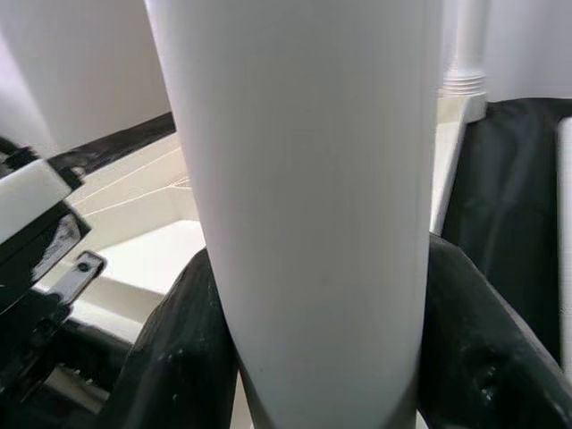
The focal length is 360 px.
Prompt: Does the point at [397, 382] sit beyond the 0.1 metres mark from the camera?
Response: No

Prompt: The point at [296, 414] and the point at [559, 248]: which of them is farther from the lens? Answer in a sentence.
Response: I think the point at [559, 248].

Prompt: how far the point at [489, 171] from the point at [559, 248]
Measure in m. Tell me briefly.
Response: About 0.141 metres, straight-line.

Prompt: Less than 0.9 metres between the lens and the point at [489, 171]?
Response: Yes

Prompt: For this image, is the point at [247, 344] less than 0.081 metres away from the camera?
Response: Yes

Prompt: Looking at this photo, what's the depth of the point at [495, 268], in m? Answer in a sentence.
Response: The point at [495, 268] sits about 0.259 metres away.

Prompt: Does the point at [199, 287] lie beyond 0.1 metres of the camera?
Response: No

